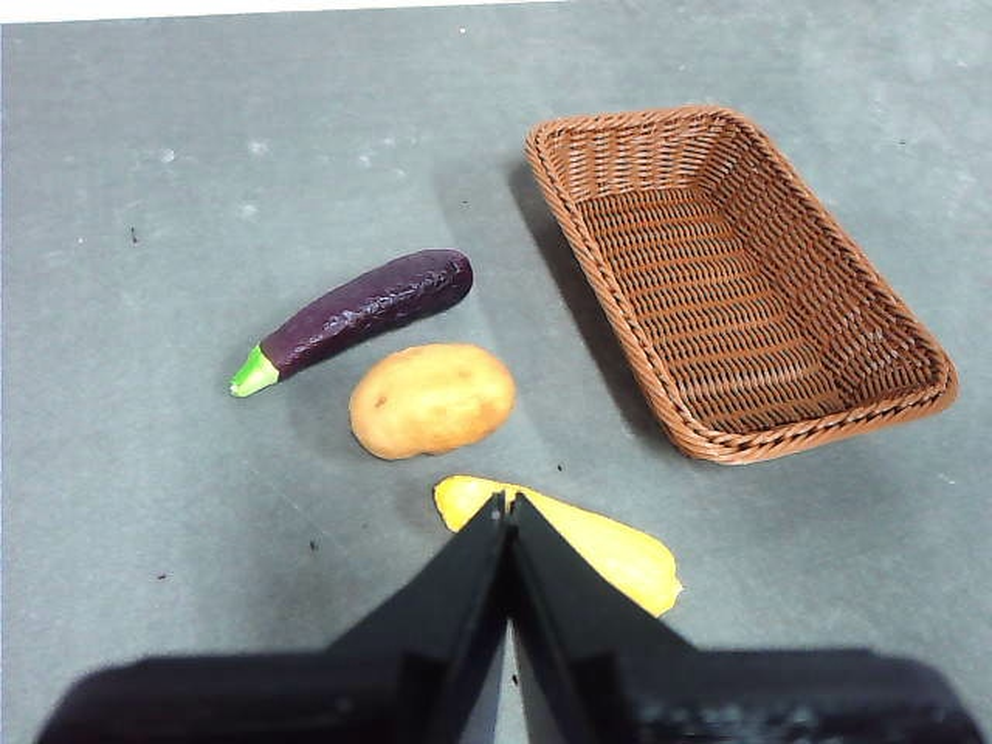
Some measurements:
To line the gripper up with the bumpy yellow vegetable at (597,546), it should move 4.5 cm right and 13.3 cm down.
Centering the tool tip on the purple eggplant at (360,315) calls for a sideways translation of 9.1 cm left.
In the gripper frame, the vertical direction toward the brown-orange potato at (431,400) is down.
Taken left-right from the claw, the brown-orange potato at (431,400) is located 4.1 cm left.
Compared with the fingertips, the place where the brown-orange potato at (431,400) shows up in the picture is higher.
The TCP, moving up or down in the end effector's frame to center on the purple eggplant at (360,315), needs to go 4.7 cm down.
